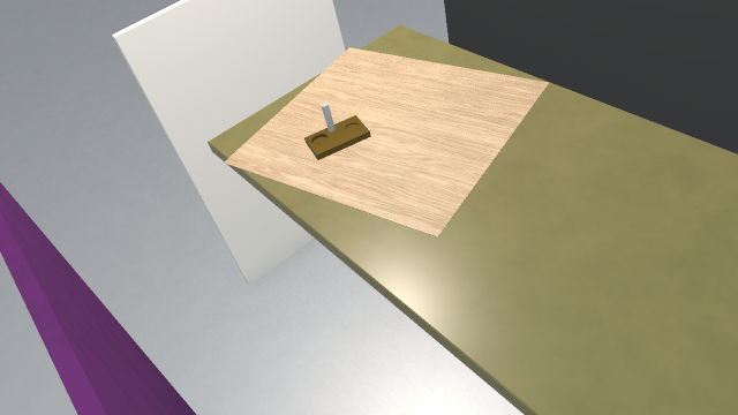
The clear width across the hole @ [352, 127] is 28 mm.
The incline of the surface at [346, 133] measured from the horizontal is 6 degrees.
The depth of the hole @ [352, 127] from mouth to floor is 4 mm.
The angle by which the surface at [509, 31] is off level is 90 degrees.
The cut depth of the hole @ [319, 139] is 7 mm.
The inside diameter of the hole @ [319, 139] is 32 mm.
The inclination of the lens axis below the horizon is 43 degrees.
